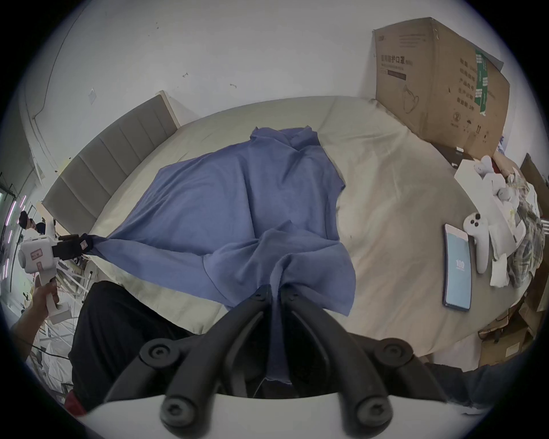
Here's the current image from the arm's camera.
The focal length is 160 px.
Q1. Could you estimate how far the surface at x=196, y=141 is from the camera (meters)?
A1. 0.634

Q2. Estimate the camera's range to the surface at x=144, y=286. In meters, please.
A2. 0.227

Q3. Estimate the distance between the camera and the surface at x=342, y=149. In meters, please.
A3. 0.370

Q4. Checking: how far is the surface at x=206, y=302 from my camera right now (meters)?
A4. 0.206

Q5. I'd like the distance from the camera to the surface at x=332, y=183. In meters, please.
A5. 0.289

